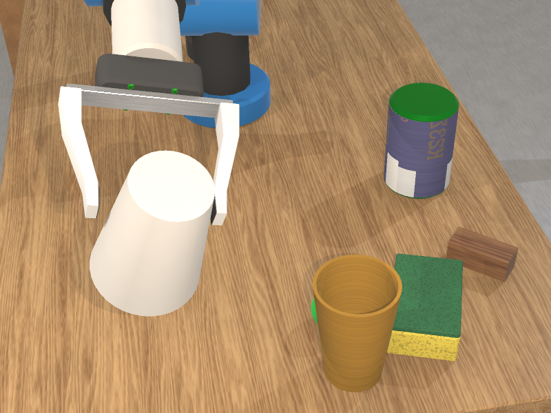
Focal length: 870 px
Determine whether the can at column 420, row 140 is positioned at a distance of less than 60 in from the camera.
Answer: Yes.
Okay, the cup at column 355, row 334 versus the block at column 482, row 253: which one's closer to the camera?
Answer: cup
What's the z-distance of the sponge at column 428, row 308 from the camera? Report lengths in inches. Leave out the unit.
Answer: 30.9
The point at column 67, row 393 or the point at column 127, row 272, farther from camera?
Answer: point at column 67, row 393
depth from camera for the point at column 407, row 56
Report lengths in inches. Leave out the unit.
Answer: 47.8
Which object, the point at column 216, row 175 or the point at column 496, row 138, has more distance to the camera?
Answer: point at column 496, row 138
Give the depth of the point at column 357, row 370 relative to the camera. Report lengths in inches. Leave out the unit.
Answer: 29.0
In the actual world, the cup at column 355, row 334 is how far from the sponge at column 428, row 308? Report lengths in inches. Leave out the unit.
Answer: 4.4
